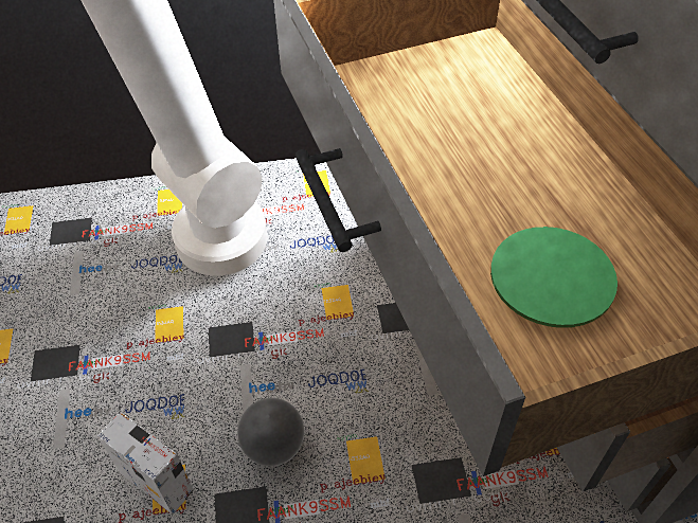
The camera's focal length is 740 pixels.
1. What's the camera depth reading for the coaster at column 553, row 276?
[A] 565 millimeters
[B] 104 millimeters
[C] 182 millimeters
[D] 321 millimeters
A
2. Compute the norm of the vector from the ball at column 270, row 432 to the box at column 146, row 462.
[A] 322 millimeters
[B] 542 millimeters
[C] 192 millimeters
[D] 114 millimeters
D
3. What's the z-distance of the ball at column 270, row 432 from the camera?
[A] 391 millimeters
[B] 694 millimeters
B
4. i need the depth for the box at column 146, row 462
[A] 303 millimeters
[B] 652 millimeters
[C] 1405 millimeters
B
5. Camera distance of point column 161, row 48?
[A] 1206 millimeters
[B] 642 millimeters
B
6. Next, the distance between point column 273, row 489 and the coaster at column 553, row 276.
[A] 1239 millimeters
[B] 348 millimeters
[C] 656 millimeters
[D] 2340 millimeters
B
